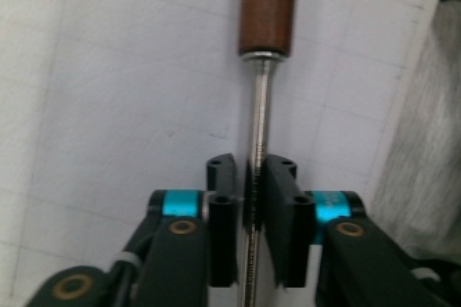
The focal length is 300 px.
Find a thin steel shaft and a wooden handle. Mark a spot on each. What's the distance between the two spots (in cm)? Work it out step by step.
Thin steel shaft: pixel (263, 60), depth ≈ 8.7 cm
Wooden handle: pixel (266, 14), depth ≈ 8.7 cm
Gap across the image ≈ 1.4 cm
Depth gap = 8.7 − 8.7 = 0.0 cm
Distance = √(gap across the image² + depth gap²) = √(1.4² + 0.0²) = 1.4 cm
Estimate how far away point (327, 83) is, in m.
0.104
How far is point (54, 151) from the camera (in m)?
0.107
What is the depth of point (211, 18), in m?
0.101
